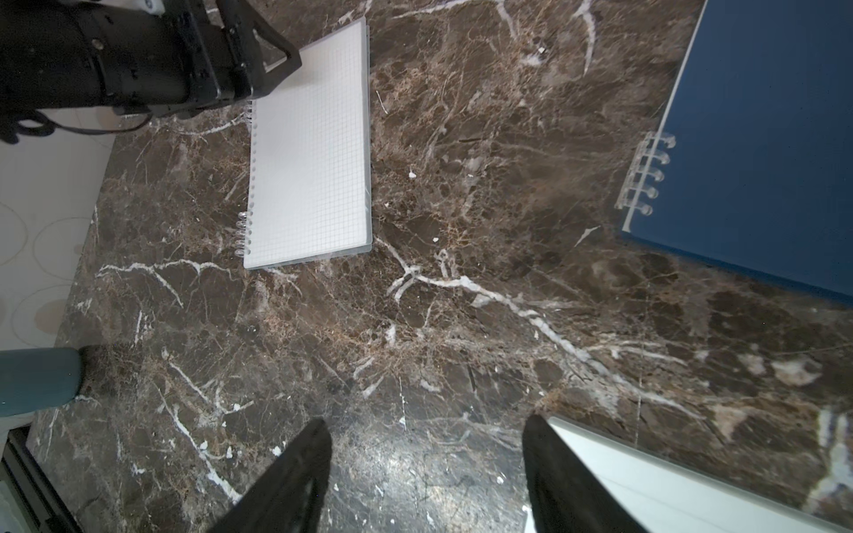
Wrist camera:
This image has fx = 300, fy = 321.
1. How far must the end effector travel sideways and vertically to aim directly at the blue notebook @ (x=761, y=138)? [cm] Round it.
Shift 17cm right and 7cm up.
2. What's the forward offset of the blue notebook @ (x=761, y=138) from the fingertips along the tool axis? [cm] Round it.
10cm ahead.
